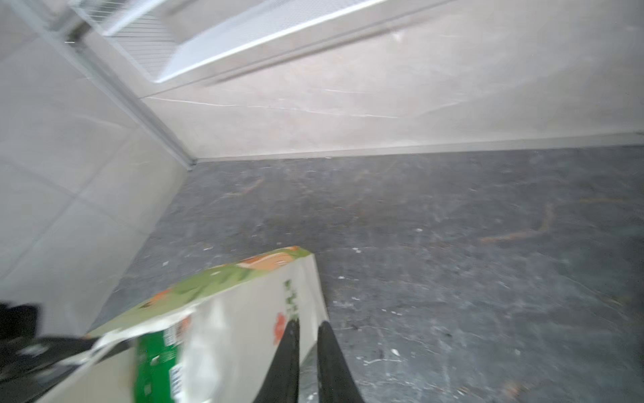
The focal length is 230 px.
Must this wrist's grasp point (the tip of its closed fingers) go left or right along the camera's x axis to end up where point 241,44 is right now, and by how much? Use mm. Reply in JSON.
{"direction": "left", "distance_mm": 91}

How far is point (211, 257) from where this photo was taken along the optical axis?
0.53 m

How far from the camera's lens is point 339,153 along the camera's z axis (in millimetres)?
548

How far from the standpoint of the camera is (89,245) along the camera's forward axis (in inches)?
24.69

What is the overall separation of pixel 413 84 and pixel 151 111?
0.75 meters

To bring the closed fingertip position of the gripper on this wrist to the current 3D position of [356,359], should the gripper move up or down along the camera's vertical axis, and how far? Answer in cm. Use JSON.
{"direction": "down", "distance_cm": 15.8}

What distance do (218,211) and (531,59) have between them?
2.177 ft

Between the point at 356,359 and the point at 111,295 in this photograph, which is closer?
the point at 356,359

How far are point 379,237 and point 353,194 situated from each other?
0.351 feet

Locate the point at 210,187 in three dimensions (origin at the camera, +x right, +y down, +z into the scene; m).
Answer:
(-0.300, -0.041, 0.692)

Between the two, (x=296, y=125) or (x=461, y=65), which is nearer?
(x=461, y=65)

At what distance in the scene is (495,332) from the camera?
0.906 ft

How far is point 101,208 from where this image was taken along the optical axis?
647 mm

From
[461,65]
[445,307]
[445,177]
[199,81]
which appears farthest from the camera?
[199,81]

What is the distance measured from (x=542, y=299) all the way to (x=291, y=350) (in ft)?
1.19

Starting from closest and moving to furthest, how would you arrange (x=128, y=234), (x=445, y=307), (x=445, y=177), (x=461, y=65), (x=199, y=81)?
(x=445, y=307) → (x=461, y=65) → (x=445, y=177) → (x=199, y=81) → (x=128, y=234)

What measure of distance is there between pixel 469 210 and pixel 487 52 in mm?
218

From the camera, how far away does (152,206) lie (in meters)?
0.76

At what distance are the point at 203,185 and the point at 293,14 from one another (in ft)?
1.82

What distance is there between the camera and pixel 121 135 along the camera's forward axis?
2.227 ft

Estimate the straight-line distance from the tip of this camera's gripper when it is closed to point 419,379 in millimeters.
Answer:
281

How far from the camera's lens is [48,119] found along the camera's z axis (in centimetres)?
55.1

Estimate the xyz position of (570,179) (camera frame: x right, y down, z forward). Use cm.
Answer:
(38.5, -3.1, 33.1)

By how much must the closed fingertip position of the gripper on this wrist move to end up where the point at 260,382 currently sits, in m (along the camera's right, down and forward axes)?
(-0.040, 0.094, 0.098)

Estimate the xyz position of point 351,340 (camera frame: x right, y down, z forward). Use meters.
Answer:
(0.064, 0.191, 0.331)

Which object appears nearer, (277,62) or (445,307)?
(445,307)

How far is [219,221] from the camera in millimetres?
589
